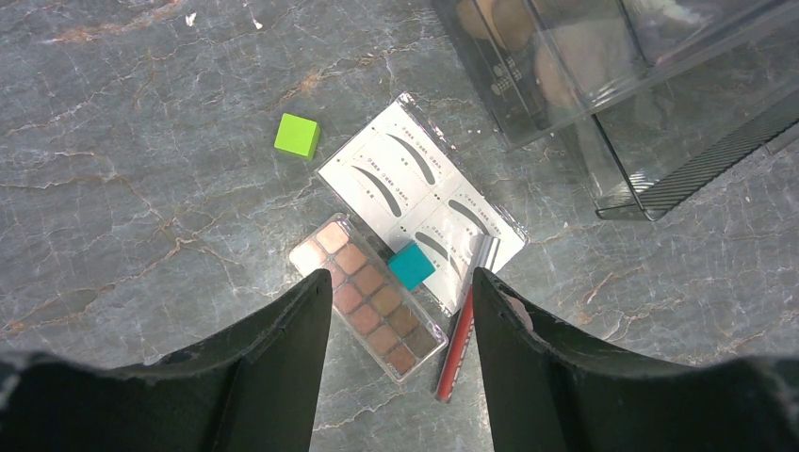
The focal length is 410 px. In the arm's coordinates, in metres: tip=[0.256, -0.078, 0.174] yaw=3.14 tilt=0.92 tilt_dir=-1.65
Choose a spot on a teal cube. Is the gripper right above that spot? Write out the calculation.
Teal cube: pixel (412, 267)
Spot straight below the gripper: (381, 259)
Offset right in the picture ≈ 0.021 m
Offset up in the picture ≈ -0.005 m
Picture right, in the arm's axes = (cos(yaw), sin(yaw)) = (cos(3.14), sin(3.14)) = (-1.000, 0.002)
Picture up, in the arm's axes = (-sin(yaw), cos(yaw)) = (-0.002, -1.000)
Move = offset right × picture right + offset up × picture up = 0.021 × (-1.000, 0.002) + (-0.005) × (-0.002, -1.000) = (-0.021, 0.005) m
Target = tip + move = (0.256, -0.078) + (-0.021, 0.005) = (0.235, -0.073) m
Length of the move = √((-0.021)² + 0.005²) = 0.022 m
Lined up (within 0.02 m)? 0.022 ≥ 0.02, so no
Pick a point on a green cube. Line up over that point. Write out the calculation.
Green cube: pixel (298, 131)
Spot straight below the gripper: (381, 259)
Offset right in the picture ≈ -0.058 m
Offset up in the picture ≈ 0.090 m
Picture right, in the arm's axes = (cos(yaw), sin(yaw)) = (cos(3.14), sin(3.14)) = (-1.000, 0.002)
Picture up, in the arm's axes = (-sin(yaw), cos(yaw)) = (-0.002, -1.000)
Move = offset right × picture right + offset up × picture up = -0.058 × (-1.000, 0.002) + 0.090 × (-0.002, -1.000) = (0.058, -0.090) m
Target = tip + move = (0.256, -0.078) + (0.058, -0.090) = (0.314, -0.168) m
Length of the move = √(0.058² + (-0.090)²) = 0.107 m
Lined up before moving (within 0.02 m)? 0.107 ≥ 0.02, so no
